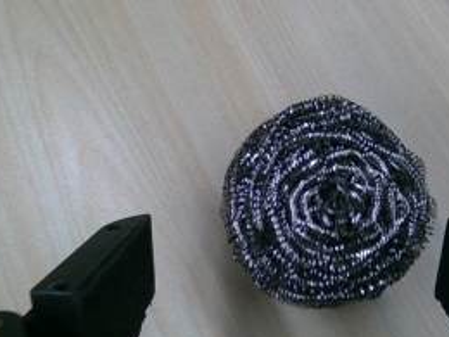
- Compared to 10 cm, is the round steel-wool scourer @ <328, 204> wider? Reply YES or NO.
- NO.
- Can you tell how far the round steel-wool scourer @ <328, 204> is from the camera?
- 96 mm.
